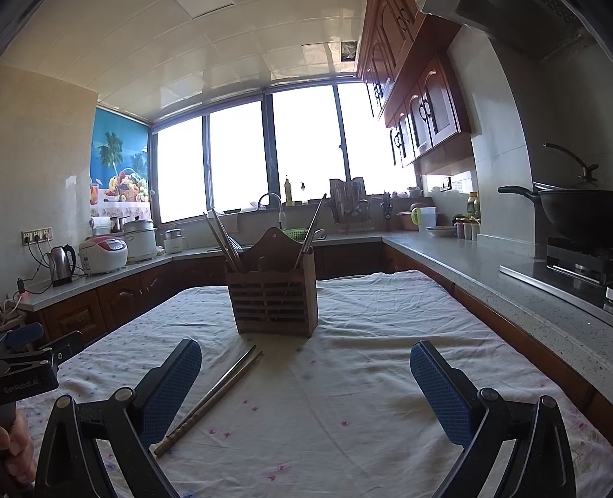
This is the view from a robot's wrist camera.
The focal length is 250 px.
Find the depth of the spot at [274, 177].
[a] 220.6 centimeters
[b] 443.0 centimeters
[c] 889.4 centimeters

a

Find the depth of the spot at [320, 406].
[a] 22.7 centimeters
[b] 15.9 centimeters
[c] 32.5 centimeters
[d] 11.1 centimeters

a

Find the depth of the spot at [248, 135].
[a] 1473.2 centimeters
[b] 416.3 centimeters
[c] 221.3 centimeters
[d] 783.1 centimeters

c

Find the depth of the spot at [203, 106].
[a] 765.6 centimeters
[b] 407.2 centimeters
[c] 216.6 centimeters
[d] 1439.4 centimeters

c

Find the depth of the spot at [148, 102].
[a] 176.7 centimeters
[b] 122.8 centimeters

a

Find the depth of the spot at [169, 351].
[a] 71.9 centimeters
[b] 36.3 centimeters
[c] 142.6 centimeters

b

